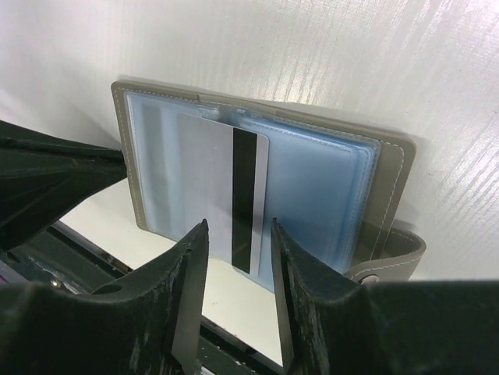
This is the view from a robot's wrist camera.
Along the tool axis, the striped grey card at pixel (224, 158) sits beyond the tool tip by 3.1cm.
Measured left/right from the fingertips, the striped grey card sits 0.8cm left.
